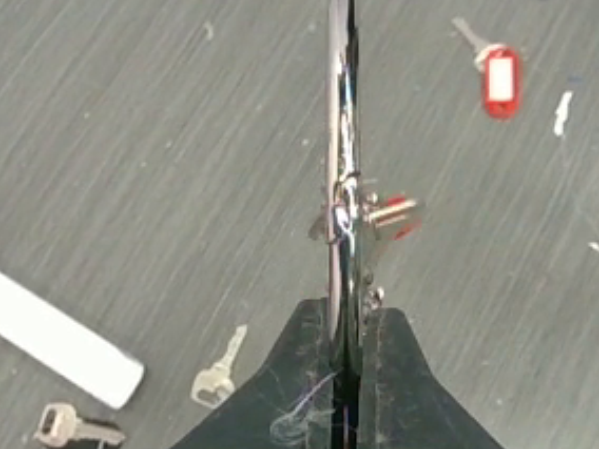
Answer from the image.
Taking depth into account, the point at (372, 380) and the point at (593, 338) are 0.401 metres apart.
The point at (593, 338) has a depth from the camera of 0.468 metres.
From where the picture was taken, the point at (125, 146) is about 0.556 metres away.
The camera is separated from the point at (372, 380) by 0.105 metres.
